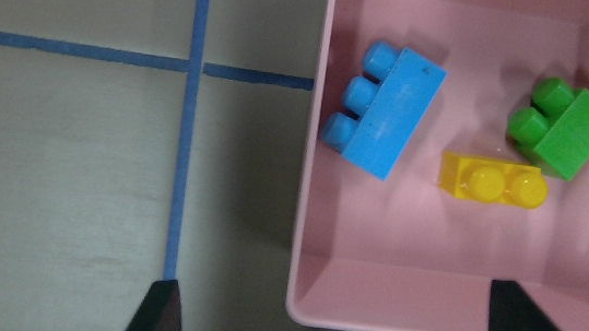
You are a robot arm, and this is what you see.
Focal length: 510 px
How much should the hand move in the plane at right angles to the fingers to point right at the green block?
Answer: right by 182 mm and up by 11 mm
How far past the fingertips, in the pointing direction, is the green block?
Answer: around 225 mm
